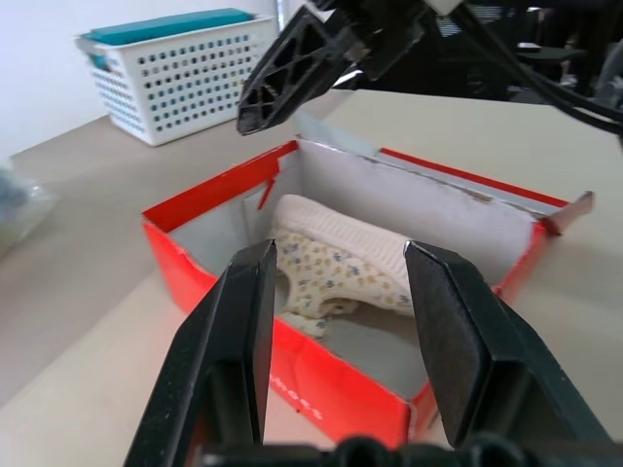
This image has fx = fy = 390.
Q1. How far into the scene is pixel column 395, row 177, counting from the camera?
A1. ~26.2 cm

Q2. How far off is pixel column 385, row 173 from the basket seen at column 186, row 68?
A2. ~33.0 cm

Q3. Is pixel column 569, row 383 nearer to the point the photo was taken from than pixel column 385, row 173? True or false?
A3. True

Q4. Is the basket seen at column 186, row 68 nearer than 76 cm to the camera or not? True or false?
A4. True

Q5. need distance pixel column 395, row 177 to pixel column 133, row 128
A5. ~39.6 cm

